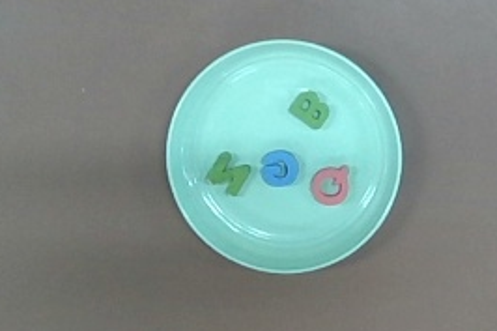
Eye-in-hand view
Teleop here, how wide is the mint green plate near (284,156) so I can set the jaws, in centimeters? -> 19.6 cm
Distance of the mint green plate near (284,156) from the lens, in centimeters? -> 62.4 cm
